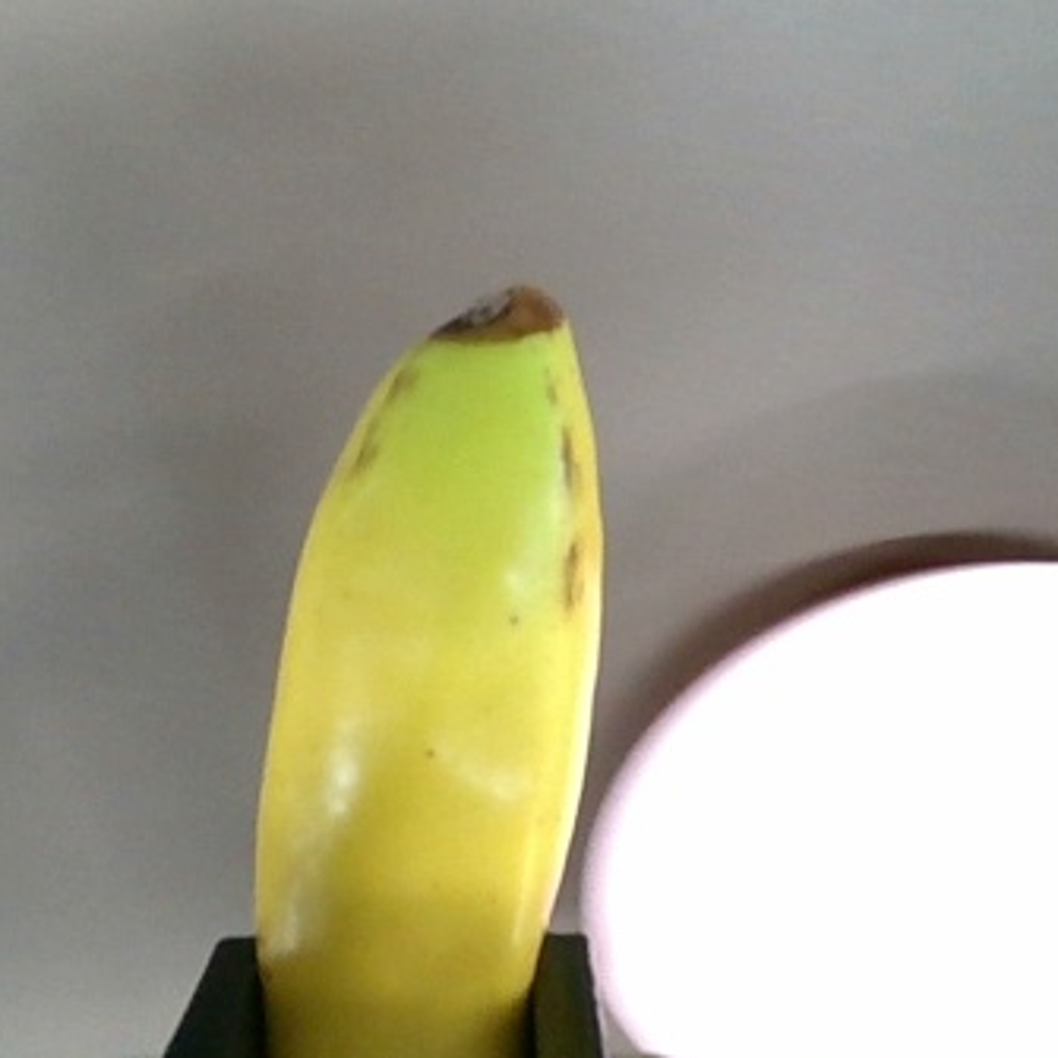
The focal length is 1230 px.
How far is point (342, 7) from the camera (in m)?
0.255
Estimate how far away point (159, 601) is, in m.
0.319
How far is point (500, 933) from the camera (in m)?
0.134
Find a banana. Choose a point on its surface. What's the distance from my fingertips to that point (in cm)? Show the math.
Where the fingertips would meet: pixel (401, 999), depth ≈ 16.4 cm
Banana: pixel (443, 630), depth ≈ 12.8 cm
Ahead = object depth − fingertip depth = 12.8 − 16.4 = -3.6 cm
Right of the fingertips ≈ 0.7 cm
Down from the fingertips ≈ -5.2 cm
Straight-line distance = √(ahead² + right² + down²) = √((-3.6)² + 0.7² + (-5.2)²) = 6.4 cm
